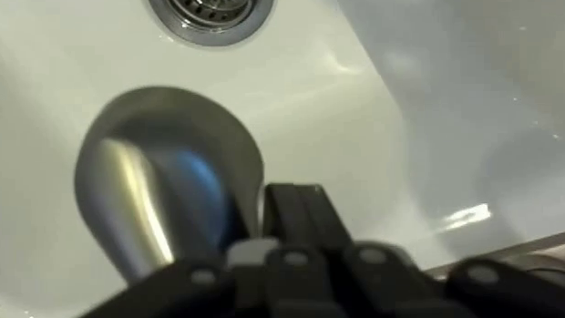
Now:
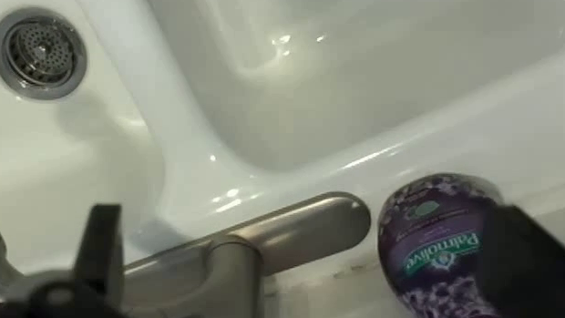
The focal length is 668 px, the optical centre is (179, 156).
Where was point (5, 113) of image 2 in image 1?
[169, 66]
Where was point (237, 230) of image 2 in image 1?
[542, 248]
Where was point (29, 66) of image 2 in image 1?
[196, 0]
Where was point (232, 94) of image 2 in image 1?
[516, 11]
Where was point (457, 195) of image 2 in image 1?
out of view
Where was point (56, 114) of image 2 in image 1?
[235, 65]
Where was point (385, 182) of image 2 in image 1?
out of view
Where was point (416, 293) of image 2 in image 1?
out of view
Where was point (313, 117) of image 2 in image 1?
out of view
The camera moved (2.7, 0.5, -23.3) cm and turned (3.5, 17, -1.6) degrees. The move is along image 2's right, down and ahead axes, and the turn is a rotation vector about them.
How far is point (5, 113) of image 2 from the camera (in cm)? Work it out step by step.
Match in image 1: (169, 66)
Lens distortion: small
With the camera's turn undone = (169, 66) rotated by (-3.5, -17, 1.6) degrees = (-33, 101)
Shift in x = -33 - 5 = -38 px
Pixels from centre = -33 - 179 = -212 px
Depth = (focal length · move right - pixels from centre · move ahead) / shift = (668 · 2.7 - (-212) · (-23.3)) / (-38) = (1803.6 - 4939.6) / (-38) = -3136 / (-38) = 82.5 cm
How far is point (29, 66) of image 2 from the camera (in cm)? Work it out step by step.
Match in image 1: (196, 0)
Lens distortion: small
With the camera's turn undone = (196, 0) rotated by (-3.5, -17, 1.6) degrees = (-2, 36)
Shift in x = -2 - 29 = -31 px
Pixels from centre = -2 - 179 = -181 px
Depth = (focal length · move right - pixels from centre · move ahead) / shift = (668 · 2.7 - (-181) · (-23.3)) / (-31) = (1803.6 - 4217.3) / (-31) = -2413.7 / (-31) = 77.9 cm
